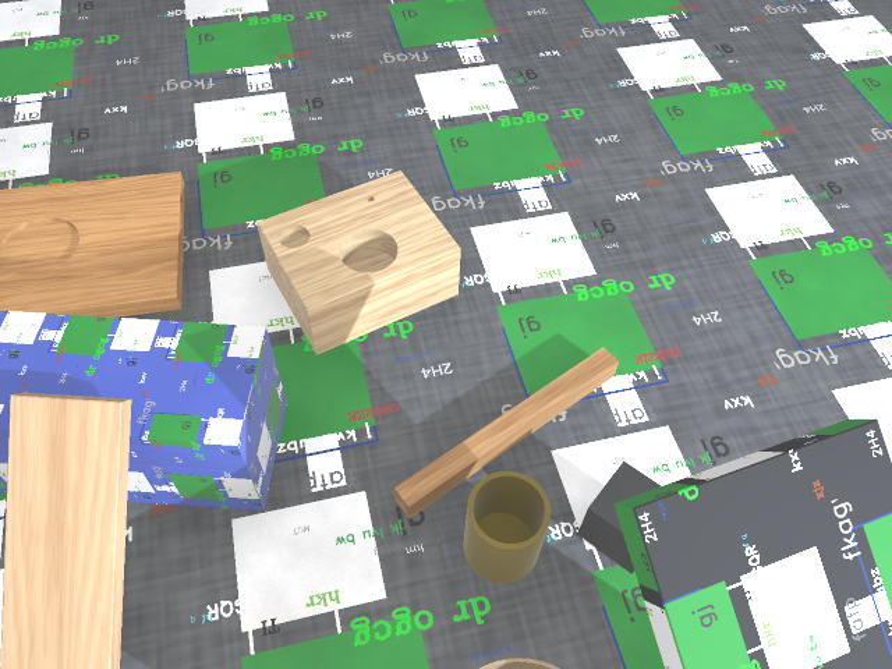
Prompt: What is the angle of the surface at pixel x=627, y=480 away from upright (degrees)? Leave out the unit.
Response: 90

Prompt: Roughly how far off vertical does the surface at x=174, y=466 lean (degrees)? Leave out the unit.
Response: 0

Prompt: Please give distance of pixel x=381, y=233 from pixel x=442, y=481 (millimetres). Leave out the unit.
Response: 140

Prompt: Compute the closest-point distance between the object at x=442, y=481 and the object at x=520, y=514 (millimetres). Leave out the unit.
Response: 18

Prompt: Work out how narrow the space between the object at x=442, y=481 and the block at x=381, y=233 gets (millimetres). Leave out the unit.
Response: 81

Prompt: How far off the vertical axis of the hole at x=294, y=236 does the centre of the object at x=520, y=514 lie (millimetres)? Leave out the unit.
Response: 187

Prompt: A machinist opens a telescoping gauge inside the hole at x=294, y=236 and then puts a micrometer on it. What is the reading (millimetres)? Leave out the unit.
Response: 17

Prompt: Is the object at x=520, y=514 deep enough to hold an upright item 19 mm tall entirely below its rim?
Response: yes

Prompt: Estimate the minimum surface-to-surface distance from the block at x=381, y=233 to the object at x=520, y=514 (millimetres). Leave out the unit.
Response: 120

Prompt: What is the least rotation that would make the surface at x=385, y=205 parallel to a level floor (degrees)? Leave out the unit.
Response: 0

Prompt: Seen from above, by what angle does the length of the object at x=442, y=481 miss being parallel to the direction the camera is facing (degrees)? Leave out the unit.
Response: 51

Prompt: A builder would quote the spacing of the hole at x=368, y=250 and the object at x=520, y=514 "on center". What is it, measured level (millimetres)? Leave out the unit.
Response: 160

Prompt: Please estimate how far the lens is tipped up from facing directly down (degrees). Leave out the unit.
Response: 36

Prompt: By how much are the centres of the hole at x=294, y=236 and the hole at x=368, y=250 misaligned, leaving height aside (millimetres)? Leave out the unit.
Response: 41

